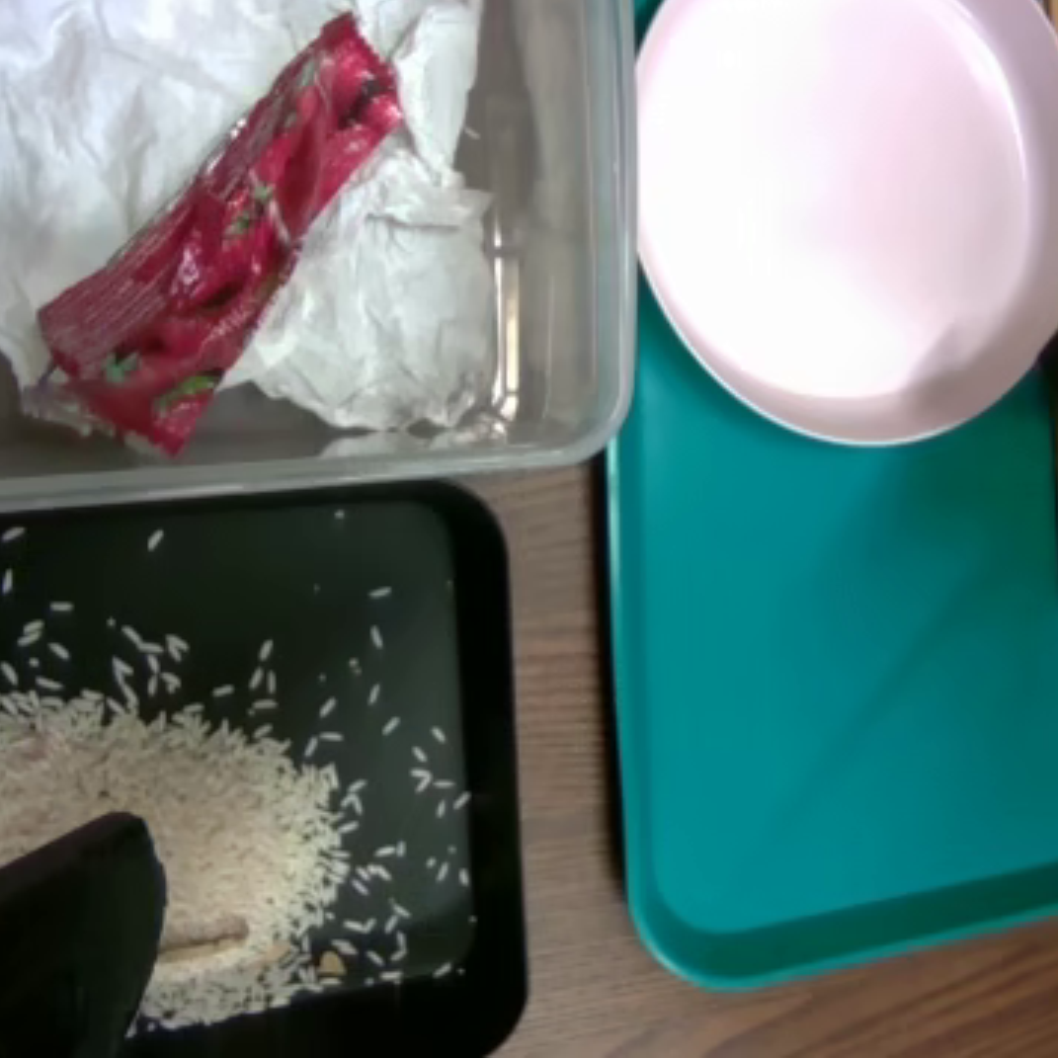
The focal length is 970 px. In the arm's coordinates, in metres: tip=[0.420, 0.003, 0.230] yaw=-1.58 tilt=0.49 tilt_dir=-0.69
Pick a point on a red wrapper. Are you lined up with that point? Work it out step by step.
Red wrapper: at (152, 327)
Spot straight below the gripper: (395, 573)
Gap right in the picture ≈ -0.064 m
Gap up in the picture ≈ 0.071 m
Picture right, in the arm's axes = (cos(yaw), sin(yaw)) = (cos(-1.58), sin(-1.58)) = (-0.009, -1.000)
Picture up, in the arm's axes = (-sin(yaw), cos(yaw)) = (1.000, -0.009)
Move = gap right · picture right + gap up · picture up = -0.064 · (-0.009, -1.000) + 0.071 · (1.000, -0.009) = (0.072, 0.063) m
Target = tip + move = (0.420, 0.003) + (0.072, 0.063) = (0.492, 0.066) m
Distance to move = √(0.072² + 0.063²) = 0.096 m
Lined up (within 0.02 m)? 0.096 ≥ 0.02, so no
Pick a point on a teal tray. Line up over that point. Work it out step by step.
Teal tray: at (902, 730)
Spot straight below the gripper: (395, 573)
Gap right in the picture ≈ 0.199 m
Gap up in the picture ≈ -0.070 m
Picture right, in the arm's axes = (cos(yaw), sin(yaw)) = (cos(-1.58), sin(-1.58)) = (-0.009, -1.000)
Picture up, in the arm's axes = (-sin(yaw), cos(yaw)) = (1.000, -0.009)
Move = gap right · picture right + gap up · picture up = 0.199 · (-0.009, -1.000) + (-0.070) · (1.000, -0.009) = (-0.072, -0.198) m
Target = tip + move = (0.420, 0.003) + (-0.072, -0.198) = (0.348, -0.195) m
Distance to move = √((-0.072)² + (-0.198)²) = 0.211 m
Lined up already (within 0.02 m)? 0.211 ≥ 0.02, so no
